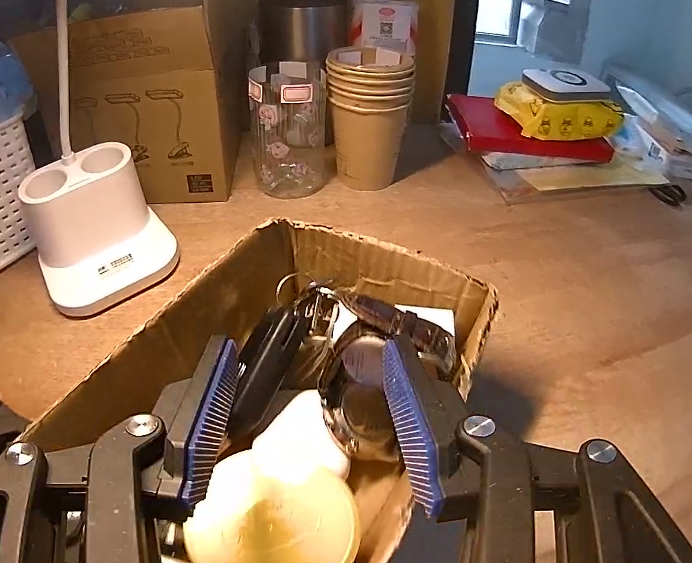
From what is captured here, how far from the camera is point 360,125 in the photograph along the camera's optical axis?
1.036ft

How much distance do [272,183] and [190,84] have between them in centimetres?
10.6

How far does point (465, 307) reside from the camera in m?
0.20

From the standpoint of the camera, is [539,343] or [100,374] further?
[539,343]

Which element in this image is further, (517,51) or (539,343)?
(517,51)

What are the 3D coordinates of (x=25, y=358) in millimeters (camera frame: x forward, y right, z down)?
(214, -205, 57)

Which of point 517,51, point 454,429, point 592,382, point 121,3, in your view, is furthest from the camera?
point 517,51

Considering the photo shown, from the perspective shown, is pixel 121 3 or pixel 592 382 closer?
pixel 592 382

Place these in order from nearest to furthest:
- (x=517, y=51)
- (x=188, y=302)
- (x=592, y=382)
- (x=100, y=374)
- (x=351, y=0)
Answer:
(x=100, y=374)
(x=188, y=302)
(x=592, y=382)
(x=351, y=0)
(x=517, y=51)

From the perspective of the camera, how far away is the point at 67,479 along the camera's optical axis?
6.3 centimetres

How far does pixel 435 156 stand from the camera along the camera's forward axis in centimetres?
41.4

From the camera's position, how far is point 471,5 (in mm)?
445

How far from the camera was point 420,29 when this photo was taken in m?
0.36

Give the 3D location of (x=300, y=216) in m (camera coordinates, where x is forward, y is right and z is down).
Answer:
(0.337, -0.037, -0.052)

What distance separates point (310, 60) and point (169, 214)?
0.19 meters

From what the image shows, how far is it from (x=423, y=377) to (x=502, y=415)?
0.466ft

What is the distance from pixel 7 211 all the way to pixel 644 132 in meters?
0.67

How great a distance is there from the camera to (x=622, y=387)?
0.732 ft

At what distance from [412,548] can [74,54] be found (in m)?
0.37

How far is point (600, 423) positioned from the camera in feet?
0.68

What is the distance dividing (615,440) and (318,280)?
0.20m

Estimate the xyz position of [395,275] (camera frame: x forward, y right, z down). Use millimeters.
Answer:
(216, 25, -3)

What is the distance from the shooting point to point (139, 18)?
21.0 centimetres
